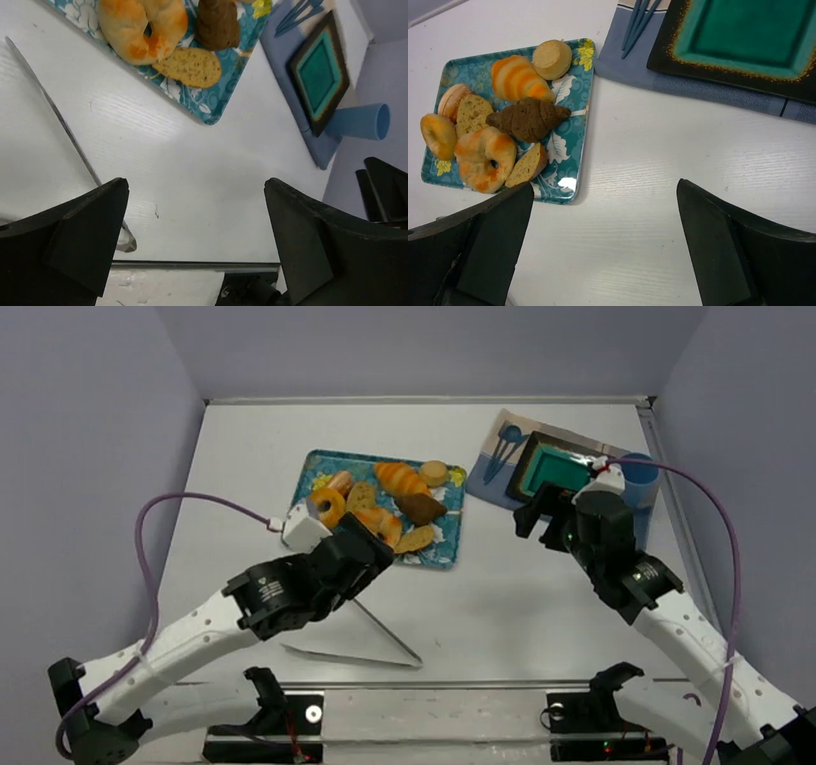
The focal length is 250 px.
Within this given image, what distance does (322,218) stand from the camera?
8.3cm

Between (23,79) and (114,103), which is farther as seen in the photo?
(114,103)

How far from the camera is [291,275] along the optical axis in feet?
0.36

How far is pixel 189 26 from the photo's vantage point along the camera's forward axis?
1.155ft

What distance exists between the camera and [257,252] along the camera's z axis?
55.6cm

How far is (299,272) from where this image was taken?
10.0 centimetres

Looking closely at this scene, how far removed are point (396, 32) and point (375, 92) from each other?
0.588ft

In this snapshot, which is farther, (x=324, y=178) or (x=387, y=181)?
(x=324, y=178)

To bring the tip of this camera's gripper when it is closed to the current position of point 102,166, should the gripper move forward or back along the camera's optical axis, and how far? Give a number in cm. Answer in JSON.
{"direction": "forward", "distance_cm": 16.3}

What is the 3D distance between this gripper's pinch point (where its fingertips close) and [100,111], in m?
0.21

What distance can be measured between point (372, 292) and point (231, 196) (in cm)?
41.4

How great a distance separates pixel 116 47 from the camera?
0.27 metres

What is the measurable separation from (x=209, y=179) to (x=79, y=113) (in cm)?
22.8

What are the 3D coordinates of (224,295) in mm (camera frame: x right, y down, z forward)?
(37, 282, 502)

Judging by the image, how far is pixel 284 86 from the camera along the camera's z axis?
0.51 m

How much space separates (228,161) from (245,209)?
11.9cm

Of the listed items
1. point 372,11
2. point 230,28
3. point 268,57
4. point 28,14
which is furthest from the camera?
point 372,11

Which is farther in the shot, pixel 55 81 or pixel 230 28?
pixel 230 28

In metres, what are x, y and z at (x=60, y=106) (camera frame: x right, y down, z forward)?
(-0.160, -0.056, 0.272)

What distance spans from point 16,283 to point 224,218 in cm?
42.1

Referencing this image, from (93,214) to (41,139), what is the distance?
0.21 meters

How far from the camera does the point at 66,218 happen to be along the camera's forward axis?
0.09 meters

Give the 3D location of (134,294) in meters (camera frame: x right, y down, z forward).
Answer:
(-0.106, 0.207, 0.370)

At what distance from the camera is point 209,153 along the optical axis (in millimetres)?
421

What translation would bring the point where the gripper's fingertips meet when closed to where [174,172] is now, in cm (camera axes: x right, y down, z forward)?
(-4.2, 0.8, 23.3)

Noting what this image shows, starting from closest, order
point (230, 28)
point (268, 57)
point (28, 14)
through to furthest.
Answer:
point (28, 14)
point (230, 28)
point (268, 57)

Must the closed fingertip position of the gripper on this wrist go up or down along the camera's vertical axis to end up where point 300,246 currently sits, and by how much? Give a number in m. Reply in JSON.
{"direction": "down", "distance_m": 0.019}
